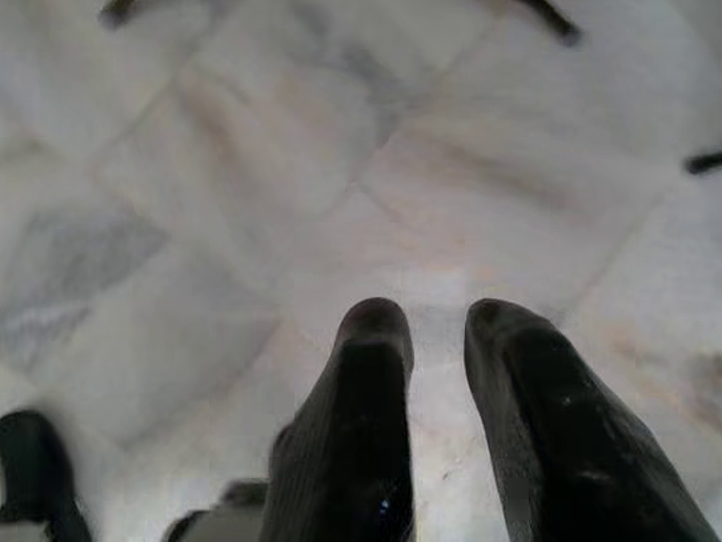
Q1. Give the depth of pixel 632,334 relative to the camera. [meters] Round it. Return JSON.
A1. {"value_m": 0.66}

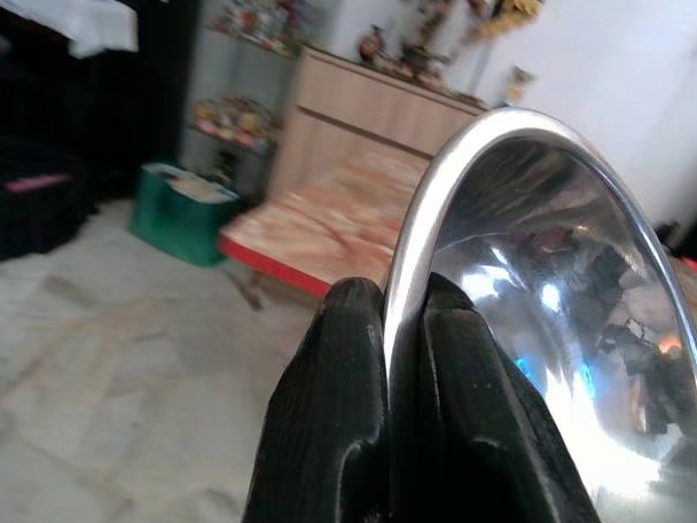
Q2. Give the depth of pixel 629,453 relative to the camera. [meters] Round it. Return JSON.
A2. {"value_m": 0.17}

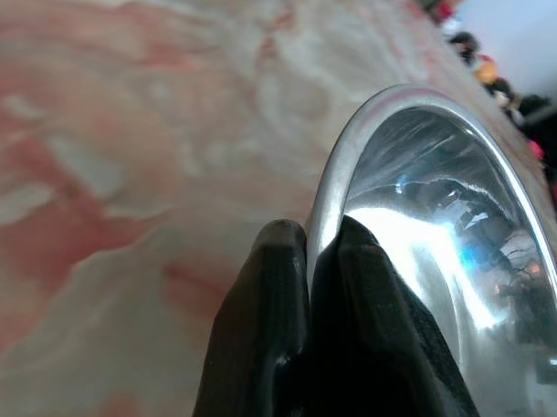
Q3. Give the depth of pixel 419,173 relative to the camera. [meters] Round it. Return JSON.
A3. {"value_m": 0.16}

